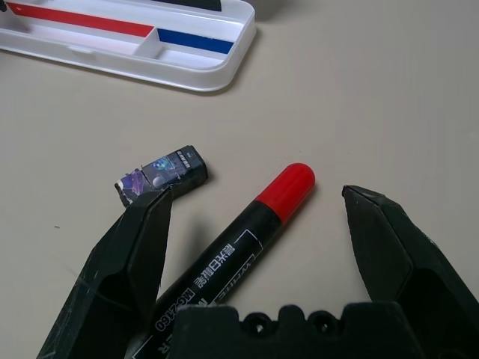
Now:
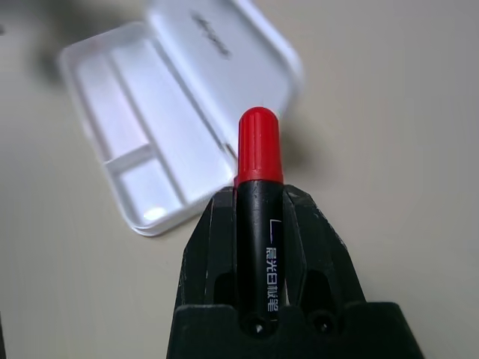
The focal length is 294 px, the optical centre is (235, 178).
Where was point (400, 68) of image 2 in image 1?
out of view
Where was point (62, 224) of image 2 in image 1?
out of view
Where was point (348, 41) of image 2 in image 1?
out of view
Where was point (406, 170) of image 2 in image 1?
[320, 66]
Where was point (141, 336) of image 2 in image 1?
[22, 331]
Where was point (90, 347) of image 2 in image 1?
out of view
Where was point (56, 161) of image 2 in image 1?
out of view
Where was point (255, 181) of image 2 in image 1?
moved
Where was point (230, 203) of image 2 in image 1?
on the gripper
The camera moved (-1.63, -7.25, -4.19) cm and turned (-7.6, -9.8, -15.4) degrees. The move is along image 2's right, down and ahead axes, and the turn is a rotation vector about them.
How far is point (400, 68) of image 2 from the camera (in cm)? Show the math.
Same point in image 1: out of view, so can't triangulate
Depth ≈ 26.0 cm
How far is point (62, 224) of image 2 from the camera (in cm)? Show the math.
Same point in image 1: out of view, so can't triangulate
Depth ≈ 20.6 cm
